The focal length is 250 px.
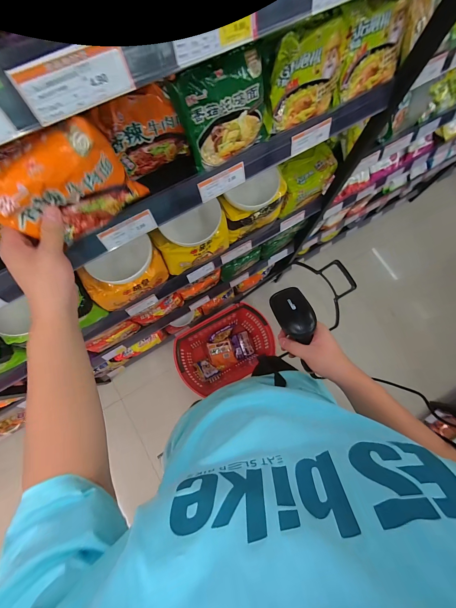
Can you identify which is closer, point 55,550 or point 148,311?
point 55,550

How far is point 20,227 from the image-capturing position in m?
0.299

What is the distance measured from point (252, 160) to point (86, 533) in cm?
57.8

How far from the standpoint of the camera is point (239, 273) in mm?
1095

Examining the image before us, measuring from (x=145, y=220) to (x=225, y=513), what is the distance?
42.2cm

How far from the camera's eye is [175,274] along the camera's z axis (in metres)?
0.744

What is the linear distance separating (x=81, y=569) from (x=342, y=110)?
2.455ft

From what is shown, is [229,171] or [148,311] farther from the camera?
[148,311]

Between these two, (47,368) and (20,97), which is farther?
(47,368)

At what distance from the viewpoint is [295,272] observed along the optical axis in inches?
60.62

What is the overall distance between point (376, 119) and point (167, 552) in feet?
2.724

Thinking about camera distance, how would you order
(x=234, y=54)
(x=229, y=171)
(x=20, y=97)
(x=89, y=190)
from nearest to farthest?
(x=20, y=97), (x=89, y=190), (x=234, y=54), (x=229, y=171)

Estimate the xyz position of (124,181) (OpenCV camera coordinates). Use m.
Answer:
(-0.135, -0.159, 0.326)

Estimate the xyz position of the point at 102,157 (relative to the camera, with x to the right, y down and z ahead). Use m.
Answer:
(-0.143, -0.167, 0.284)

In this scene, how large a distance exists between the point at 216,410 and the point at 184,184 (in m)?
0.397

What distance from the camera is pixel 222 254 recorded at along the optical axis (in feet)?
2.588

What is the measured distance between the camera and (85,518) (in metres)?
0.251

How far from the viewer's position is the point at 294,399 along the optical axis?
15.97 inches

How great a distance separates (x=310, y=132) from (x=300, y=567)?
617 millimetres

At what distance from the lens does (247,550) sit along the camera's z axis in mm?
191

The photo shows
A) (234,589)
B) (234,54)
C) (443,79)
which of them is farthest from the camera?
(443,79)

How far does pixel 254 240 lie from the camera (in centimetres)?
82.4

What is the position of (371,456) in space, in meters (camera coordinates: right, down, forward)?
(0.148, 0.157, 0.257)
